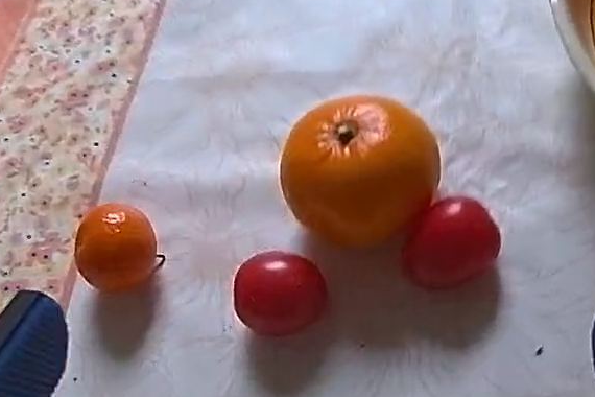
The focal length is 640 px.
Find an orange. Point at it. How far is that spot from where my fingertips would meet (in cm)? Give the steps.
Where the fingertips would meet: pixel (330, 295), depth ≈ 12.9 cm
Orange: pixel (361, 162), depth ≈ 21.4 cm
Ahead = object depth - fingertip depth = 21.4 - 12.9 = 8.5 cm
Right of the fingertips ≈ 1.1 cm
Down from the fingertips ≈ -2.2 cm
Distance = √(ahead² + right² + down²) = √(8.5² + 1.1² + (-2.2)²) = 8.8 cm
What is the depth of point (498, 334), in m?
0.209
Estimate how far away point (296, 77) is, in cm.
29.9
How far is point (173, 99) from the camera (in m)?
0.312
